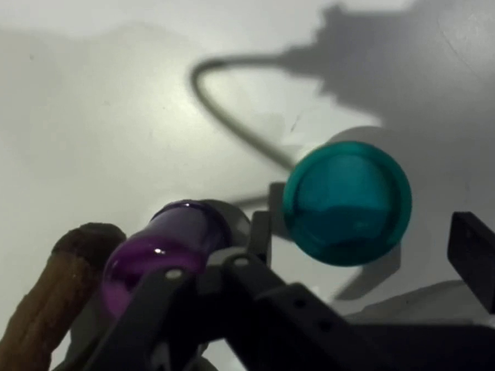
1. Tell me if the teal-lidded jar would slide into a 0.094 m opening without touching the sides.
yes
